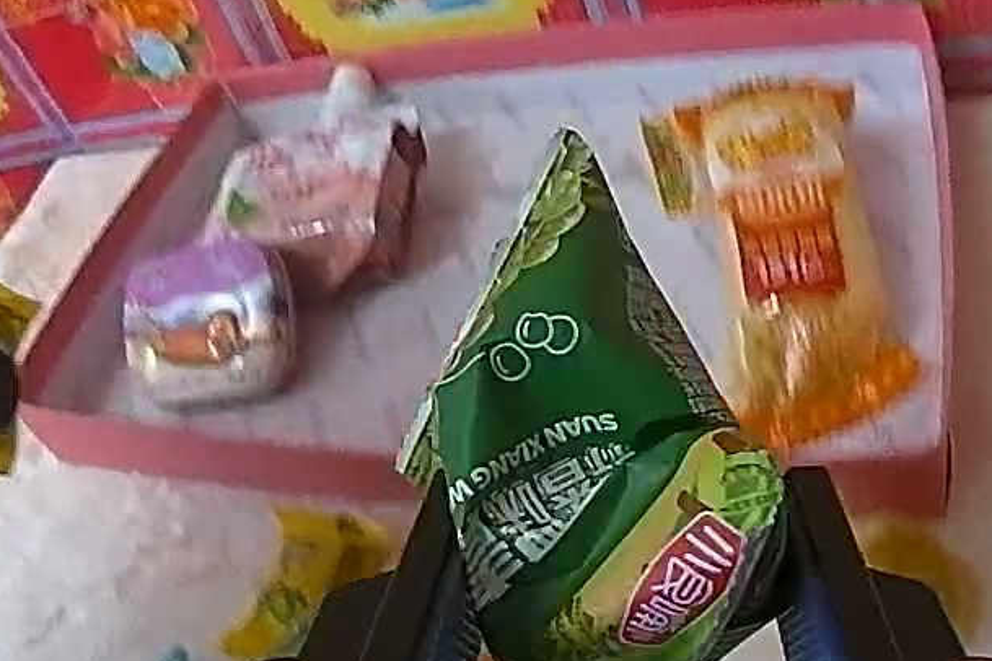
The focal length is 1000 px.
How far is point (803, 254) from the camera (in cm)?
24.4
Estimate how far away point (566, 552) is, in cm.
10.1
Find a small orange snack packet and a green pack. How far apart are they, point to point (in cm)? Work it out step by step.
Small orange snack packet: pixel (820, 362), depth: about 23.6 cm
Green pack: pixel (603, 479), depth: about 10.2 cm
Offset across the image: about 4.7 cm
Depth offset = 23.6 - 10.2 = 13.4 cm
Distance = sqrt(offset across the image^2 + depth offset^2) = sqrt(4.7^2 + 13.4^2) = 14.2 cm
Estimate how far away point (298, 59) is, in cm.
37.5
